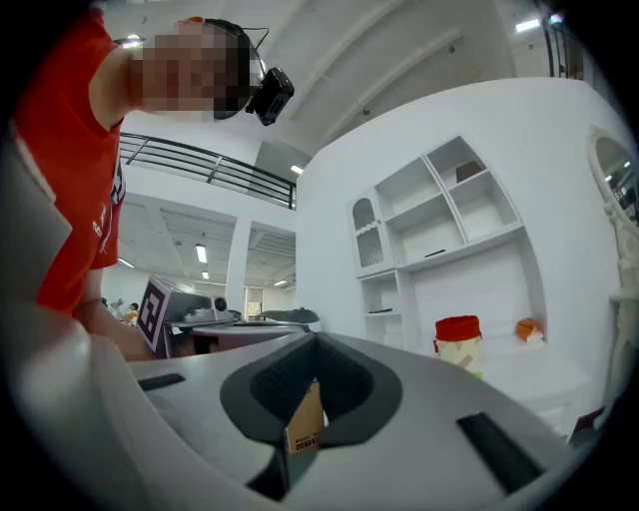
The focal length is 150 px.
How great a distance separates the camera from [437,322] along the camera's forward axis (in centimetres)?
50.5

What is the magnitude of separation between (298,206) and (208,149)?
7.189 ft

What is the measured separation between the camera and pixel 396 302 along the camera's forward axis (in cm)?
94.3

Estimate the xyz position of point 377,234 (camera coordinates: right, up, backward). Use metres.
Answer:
(0.350, 0.126, -0.896)

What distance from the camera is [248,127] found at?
108.97 inches

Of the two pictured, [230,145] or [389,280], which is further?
[230,145]

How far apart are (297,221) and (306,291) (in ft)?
3.914

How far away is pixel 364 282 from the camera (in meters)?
0.966

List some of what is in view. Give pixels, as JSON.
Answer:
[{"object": "container", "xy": [459, 343]}]

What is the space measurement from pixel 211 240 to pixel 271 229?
1522 millimetres

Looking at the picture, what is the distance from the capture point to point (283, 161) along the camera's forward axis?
10.454 feet

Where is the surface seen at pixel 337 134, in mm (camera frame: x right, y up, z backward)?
(408, 2951, -3117)

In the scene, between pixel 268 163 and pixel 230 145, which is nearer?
pixel 230 145

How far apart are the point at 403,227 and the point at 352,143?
1.400 meters

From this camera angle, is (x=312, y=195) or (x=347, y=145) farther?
(x=312, y=195)

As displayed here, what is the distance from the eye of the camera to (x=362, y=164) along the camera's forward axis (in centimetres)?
142.1

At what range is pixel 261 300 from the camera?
20.886 ft

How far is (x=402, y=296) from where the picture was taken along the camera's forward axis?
73.9 centimetres
